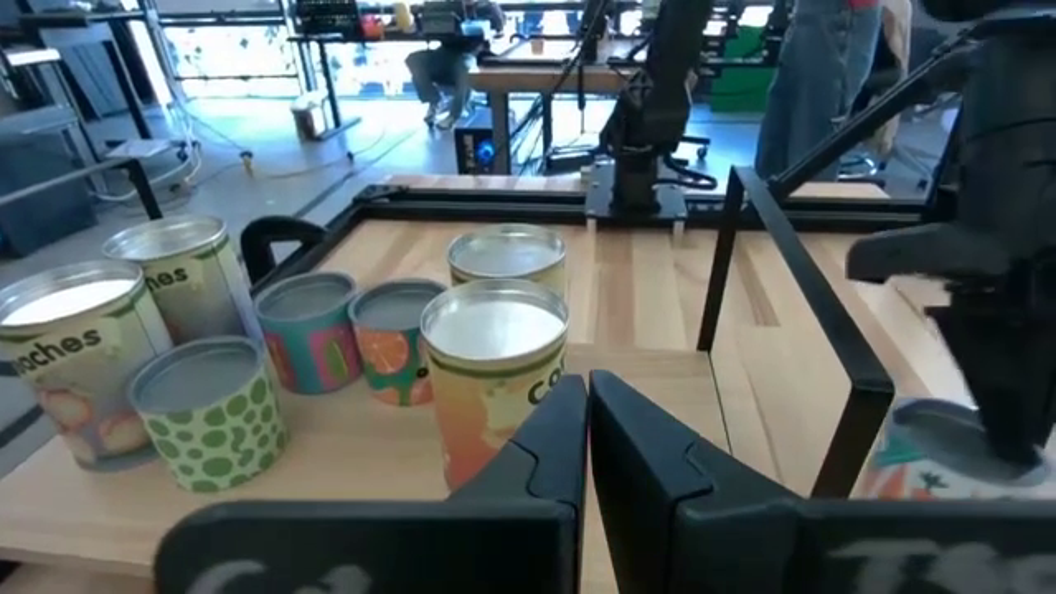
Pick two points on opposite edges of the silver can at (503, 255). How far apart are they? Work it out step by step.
Actual size ≈ 6.6 cm
Edge pixels: (450, 249), (563, 263)
Apparent size = √((563 − 450)² + (263 − 249)²) = 114 px
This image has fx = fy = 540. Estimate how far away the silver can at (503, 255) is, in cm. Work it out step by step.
Depth = focal length × actual size / apparent size = 540 × 6.6 / 114 = 31.3 cm
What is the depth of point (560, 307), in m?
0.250
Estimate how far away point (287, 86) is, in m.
4.147
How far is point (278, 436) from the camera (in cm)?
30.2
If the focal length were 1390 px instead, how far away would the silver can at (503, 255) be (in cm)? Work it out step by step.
Depth = focal length × actual size / apparent size = 1390 × 6.6 / 114 = 80.5 cm
